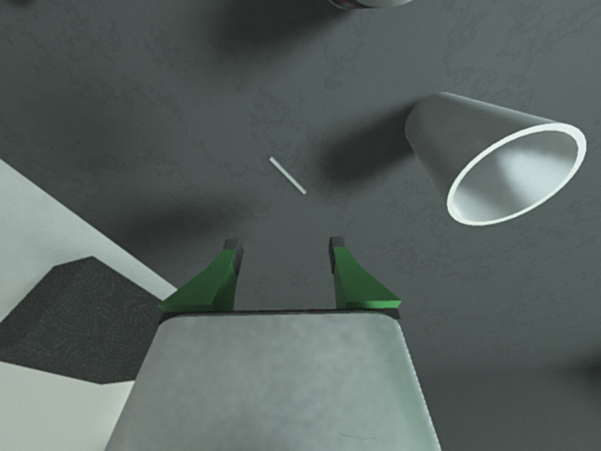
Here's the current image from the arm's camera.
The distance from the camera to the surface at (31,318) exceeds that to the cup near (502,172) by 1.245m.
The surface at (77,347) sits 1.509m from the camera.
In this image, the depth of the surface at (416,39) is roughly 0.159m.
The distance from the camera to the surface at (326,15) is 0.149m.
